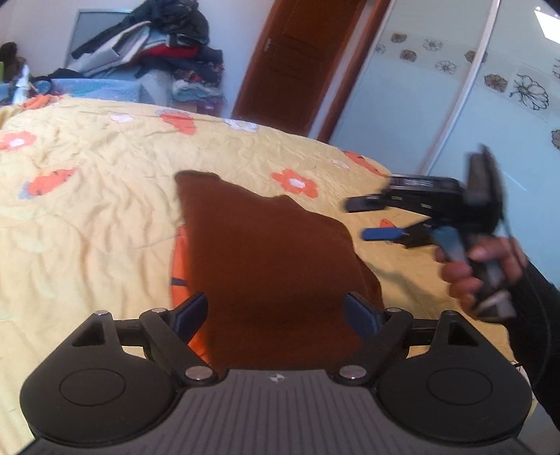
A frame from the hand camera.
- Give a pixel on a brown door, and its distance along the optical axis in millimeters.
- [301, 62], 2324 millimetres
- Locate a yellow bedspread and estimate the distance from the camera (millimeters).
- [86, 210], 252 millimetres
